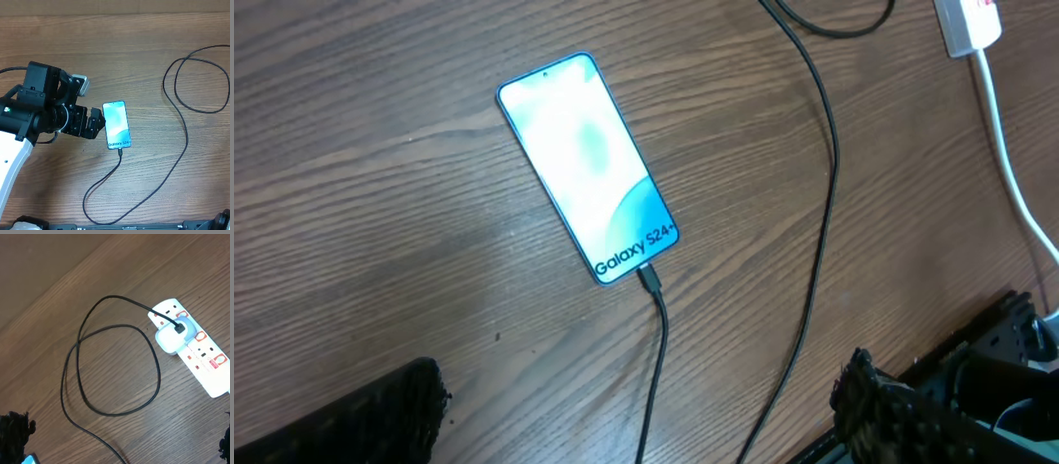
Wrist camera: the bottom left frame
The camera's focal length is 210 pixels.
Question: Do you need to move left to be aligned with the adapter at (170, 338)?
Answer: No

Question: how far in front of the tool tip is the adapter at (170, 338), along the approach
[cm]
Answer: 27 cm ahead.

